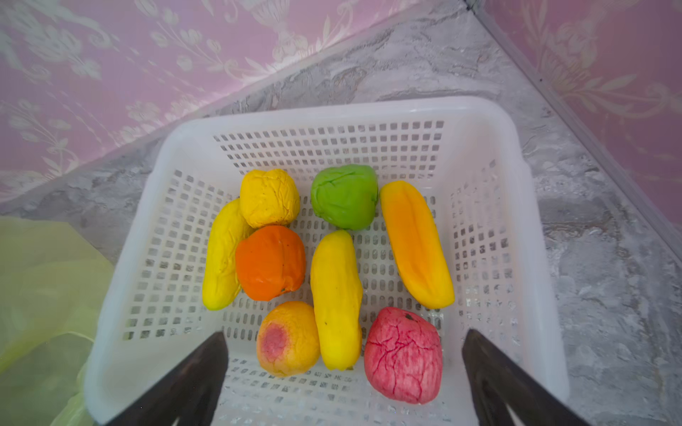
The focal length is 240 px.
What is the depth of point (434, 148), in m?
0.246
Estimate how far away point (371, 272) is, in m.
0.280
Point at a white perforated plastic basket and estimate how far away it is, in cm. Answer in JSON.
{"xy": [332, 110], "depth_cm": 23.0}
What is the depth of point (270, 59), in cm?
41.6
